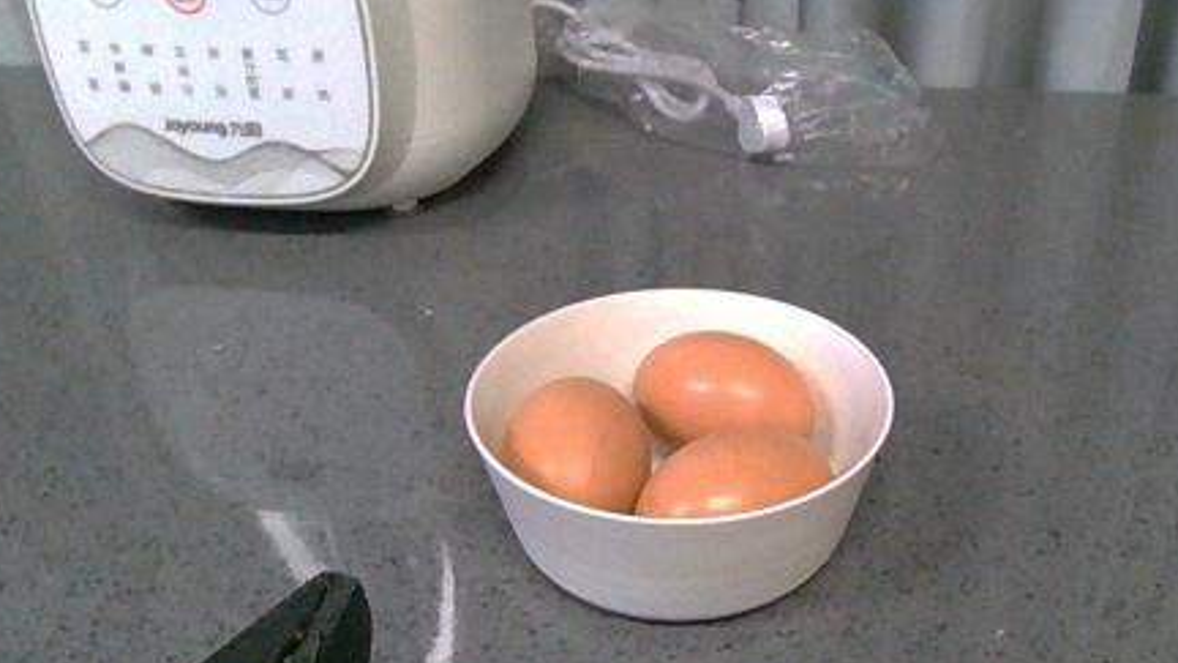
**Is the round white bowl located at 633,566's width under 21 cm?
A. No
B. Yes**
B

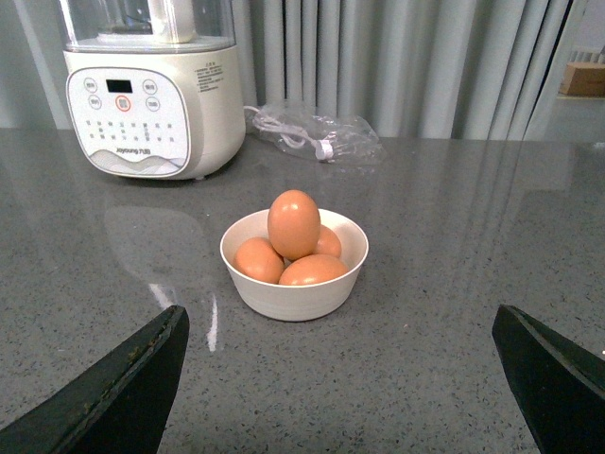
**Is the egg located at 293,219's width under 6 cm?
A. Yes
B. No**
A

